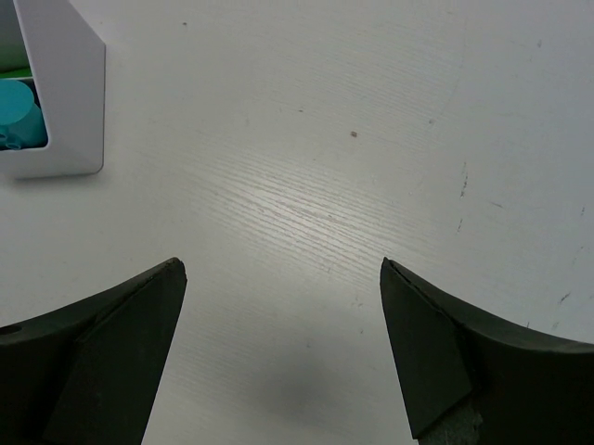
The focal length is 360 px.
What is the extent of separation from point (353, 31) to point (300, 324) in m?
0.286

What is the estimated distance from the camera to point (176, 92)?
14.07 inches

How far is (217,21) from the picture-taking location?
14.37 inches

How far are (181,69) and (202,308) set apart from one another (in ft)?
0.769

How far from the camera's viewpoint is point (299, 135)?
34.4 cm

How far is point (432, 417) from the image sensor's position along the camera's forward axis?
94 mm

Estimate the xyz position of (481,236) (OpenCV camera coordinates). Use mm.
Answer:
(164, 8, 322)

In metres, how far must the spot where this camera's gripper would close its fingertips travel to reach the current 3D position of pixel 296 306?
0.182

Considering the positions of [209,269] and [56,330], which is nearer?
[56,330]

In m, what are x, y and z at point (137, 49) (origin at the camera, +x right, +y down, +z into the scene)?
(-0.162, -0.182, 0.366)

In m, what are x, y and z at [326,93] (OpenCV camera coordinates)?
(0.028, -0.130, 0.348)

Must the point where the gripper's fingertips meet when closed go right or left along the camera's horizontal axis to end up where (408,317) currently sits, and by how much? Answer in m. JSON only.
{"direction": "right", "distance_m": 0.041}

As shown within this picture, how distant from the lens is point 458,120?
0.338 meters

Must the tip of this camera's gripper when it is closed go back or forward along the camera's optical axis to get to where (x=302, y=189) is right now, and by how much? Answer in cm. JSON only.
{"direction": "forward", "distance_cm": 18.8}

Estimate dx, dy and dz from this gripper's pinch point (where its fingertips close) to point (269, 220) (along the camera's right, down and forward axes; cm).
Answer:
(-1.9, -2.4, 18.6)

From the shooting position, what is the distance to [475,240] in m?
0.322

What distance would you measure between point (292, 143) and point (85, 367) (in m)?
0.288

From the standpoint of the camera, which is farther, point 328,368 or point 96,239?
point 96,239

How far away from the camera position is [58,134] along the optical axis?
28.6 centimetres

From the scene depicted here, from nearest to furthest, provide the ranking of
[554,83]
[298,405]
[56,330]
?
1. [56,330]
2. [298,405]
3. [554,83]

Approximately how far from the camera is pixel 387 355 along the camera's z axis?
313 mm

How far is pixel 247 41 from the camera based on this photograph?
360mm

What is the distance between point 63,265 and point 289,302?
0.216m

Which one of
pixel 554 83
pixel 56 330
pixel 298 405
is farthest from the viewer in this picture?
pixel 554 83

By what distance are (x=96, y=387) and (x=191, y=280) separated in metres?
0.250

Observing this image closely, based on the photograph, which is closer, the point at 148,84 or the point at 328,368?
the point at 328,368

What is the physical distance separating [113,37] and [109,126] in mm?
96
